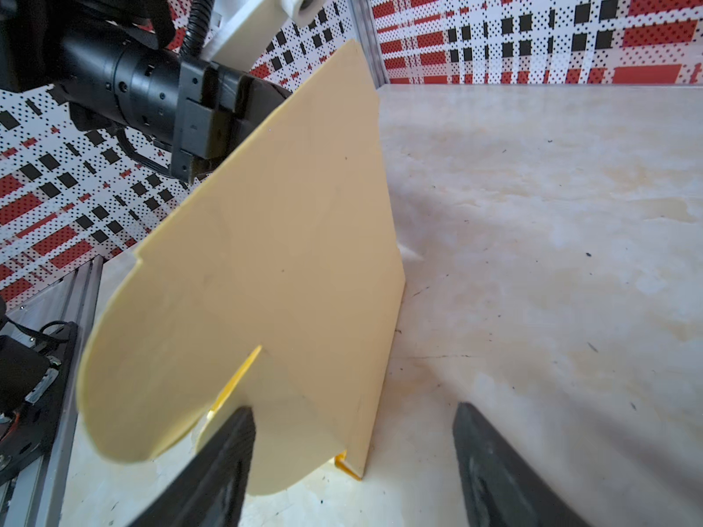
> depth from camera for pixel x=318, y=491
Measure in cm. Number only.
18.6
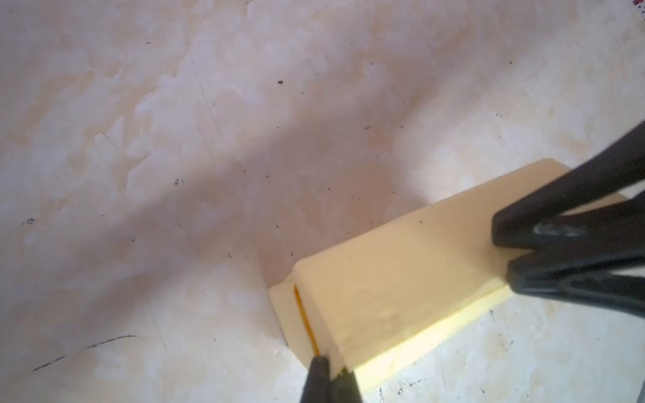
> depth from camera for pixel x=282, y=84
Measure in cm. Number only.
22.6
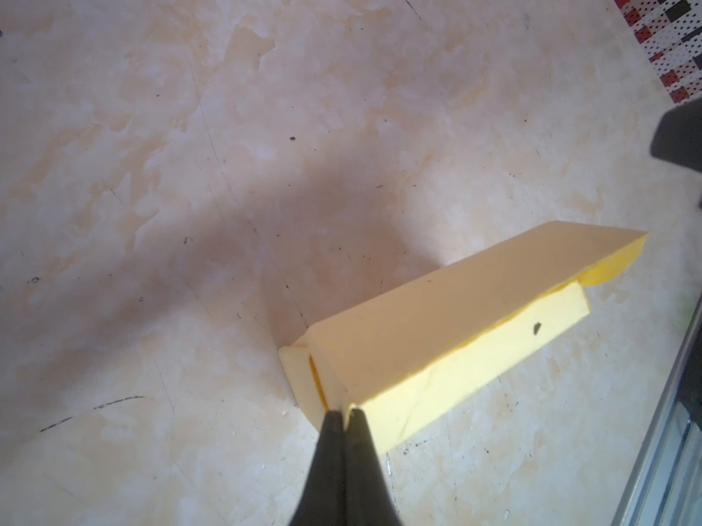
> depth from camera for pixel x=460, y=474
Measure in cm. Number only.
23.6
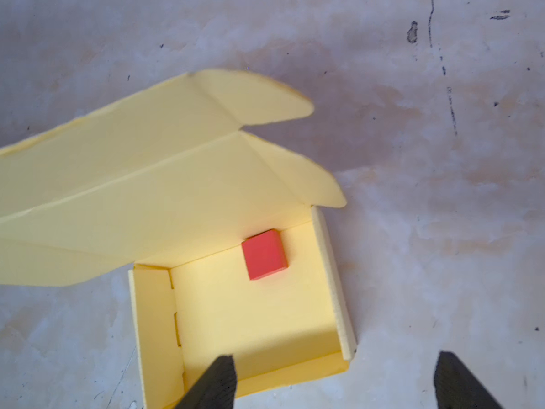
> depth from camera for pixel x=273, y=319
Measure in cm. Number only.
25.5
